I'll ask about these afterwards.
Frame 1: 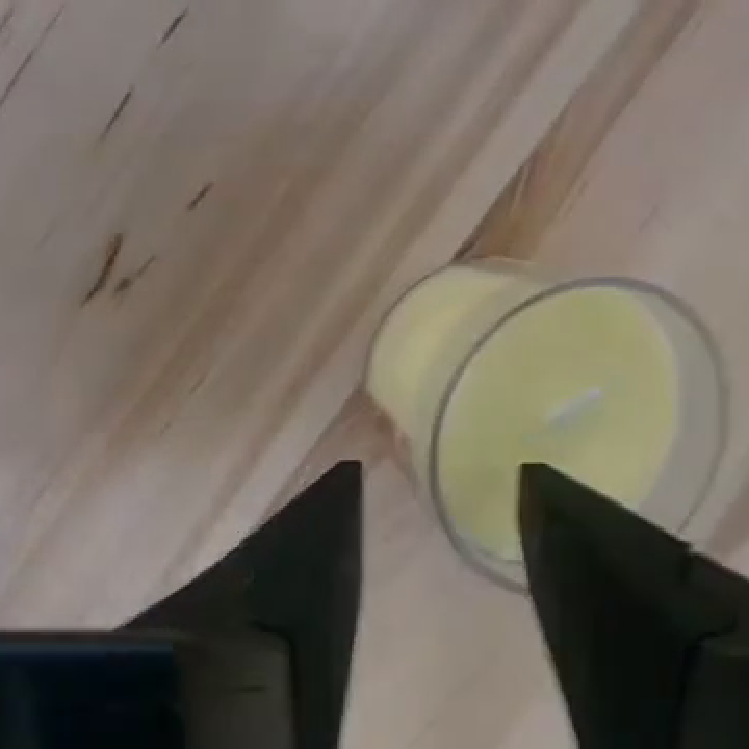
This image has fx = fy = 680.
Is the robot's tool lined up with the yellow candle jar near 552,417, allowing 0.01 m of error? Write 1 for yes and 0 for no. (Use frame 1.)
0

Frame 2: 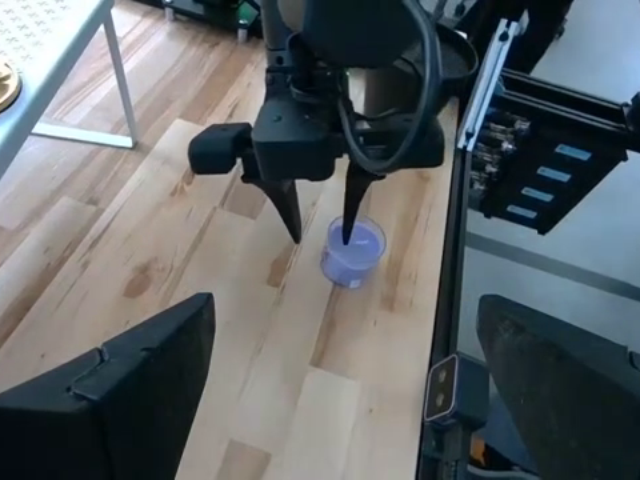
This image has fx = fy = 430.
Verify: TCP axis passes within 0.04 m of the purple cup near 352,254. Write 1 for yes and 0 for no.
0

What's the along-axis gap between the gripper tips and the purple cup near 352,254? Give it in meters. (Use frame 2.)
~0.250 m

